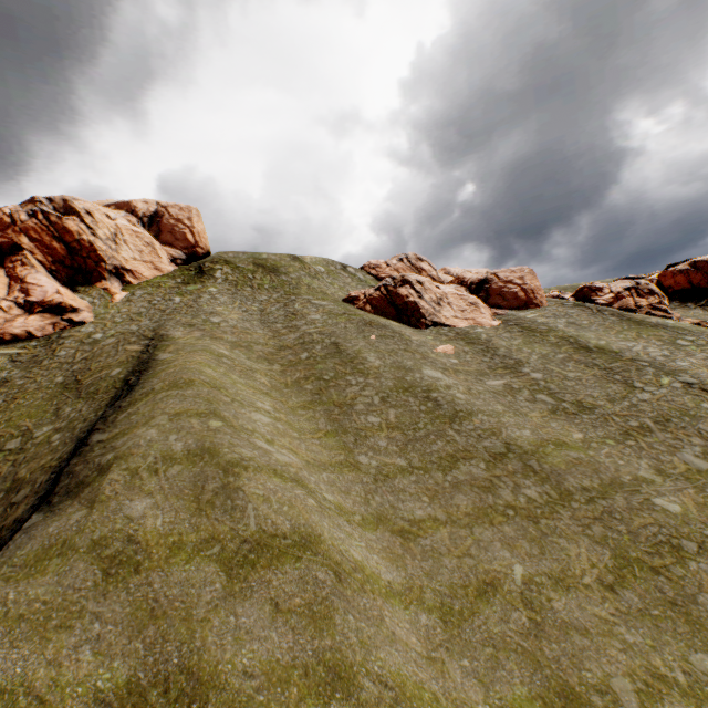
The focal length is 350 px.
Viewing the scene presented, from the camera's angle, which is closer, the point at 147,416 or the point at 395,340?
the point at 147,416

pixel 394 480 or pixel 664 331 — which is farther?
pixel 664 331

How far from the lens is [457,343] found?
34844mm

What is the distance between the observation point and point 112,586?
943 centimetres

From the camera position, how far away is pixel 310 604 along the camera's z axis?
10.0 meters

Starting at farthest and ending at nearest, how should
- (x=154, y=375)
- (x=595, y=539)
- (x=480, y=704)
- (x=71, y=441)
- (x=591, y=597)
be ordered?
(x=154, y=375)
(x=71, y=441)
(x=595, y=539)
(x=591, y=597)
(x=480, y=704)

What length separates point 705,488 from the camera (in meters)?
17.4

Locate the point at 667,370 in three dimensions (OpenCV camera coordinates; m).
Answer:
(23.78, 1.22, 26.84)

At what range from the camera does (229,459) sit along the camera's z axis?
13.7 metres

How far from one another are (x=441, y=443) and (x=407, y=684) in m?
12.2

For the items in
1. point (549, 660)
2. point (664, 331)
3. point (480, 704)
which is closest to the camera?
point (480, 704)

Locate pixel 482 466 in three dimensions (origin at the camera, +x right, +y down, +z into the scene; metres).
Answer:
(6.84, 5.96, 18.78)

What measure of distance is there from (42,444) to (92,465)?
9.71m

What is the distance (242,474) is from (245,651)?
558 cm

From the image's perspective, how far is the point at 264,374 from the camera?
2592cm

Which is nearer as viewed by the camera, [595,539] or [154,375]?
[595,539]

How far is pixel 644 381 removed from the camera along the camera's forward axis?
2591 cm

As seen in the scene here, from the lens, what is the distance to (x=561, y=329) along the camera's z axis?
1416 inches

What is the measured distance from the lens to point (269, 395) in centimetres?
2303

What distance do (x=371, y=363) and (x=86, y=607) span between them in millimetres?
21889

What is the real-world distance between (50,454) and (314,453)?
1393 centimetres

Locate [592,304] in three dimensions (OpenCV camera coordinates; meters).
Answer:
(28.20, -5.82, 41.88)

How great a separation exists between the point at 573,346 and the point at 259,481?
1208 inches
